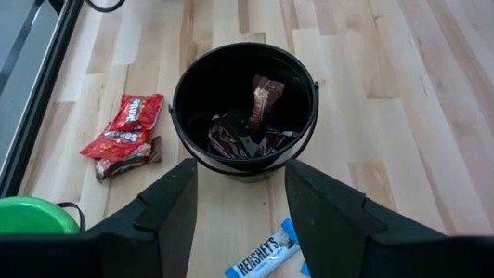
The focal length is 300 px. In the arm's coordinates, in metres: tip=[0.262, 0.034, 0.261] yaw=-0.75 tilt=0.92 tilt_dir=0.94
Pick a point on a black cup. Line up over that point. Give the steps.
Black cup: at (246, 108)
Where the gripper would land: (261, 262)
Gap right in the image: about -0.005 m
Gap up in the image: about 0.188 m
Image right, in the arm's axes = (cos(yaw), sin(yaw)) = (cos(-0.75), sin(-0.75)) = (0.732, -0.682)
Image up, in the arm's axes = (-sin(yaw), cos(yaw)) = (0.682, 0.732)
Move = gap right * image right + gap up * image up = -0.005 * (0.732, -0.682) + 0.188 * (0.682, 0.732) = (0.125, 0.141) m
Target = tip + move = (0.262, 0.034) + (0.125, 0.141) = (0.387, 0.175) m
Length of the move = sqrt(0.125^2 + 0.141^2) = 0.188 m
Lined up already (within 0.02 m)? 0.188 >= 0.02, so no
